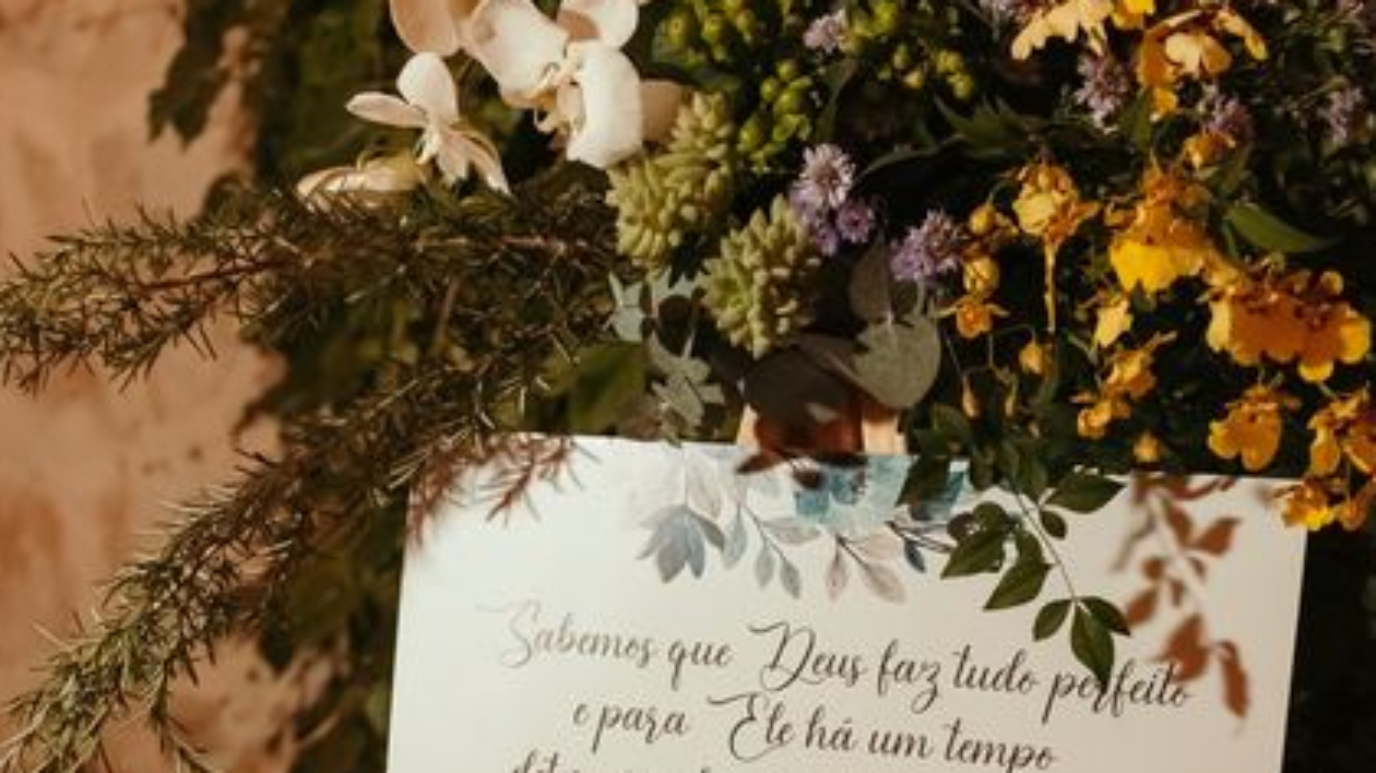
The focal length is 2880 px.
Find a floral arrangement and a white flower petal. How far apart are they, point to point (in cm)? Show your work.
Floral arrangement: pixel (971, 57), depth: about 127.3 cm
White flower petal: pixel (604, 106), depth: about 124.5 cm
Gap across the image: about 16.2 cm
Depth gap = 127.3 - 124.5 = 2.8 cm
Total distance = sqrt(gap across the image^2 + depth gap^2) = sqrt(16.2^2 + 2.8^2) = 16.4 cm
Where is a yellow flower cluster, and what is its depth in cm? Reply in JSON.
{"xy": [1348, 463], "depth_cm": 127.9}
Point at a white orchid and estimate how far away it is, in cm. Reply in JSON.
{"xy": [574, 70], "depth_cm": 126.5}
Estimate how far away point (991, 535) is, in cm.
123.8
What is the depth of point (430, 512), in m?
1.320
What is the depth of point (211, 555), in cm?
135.5
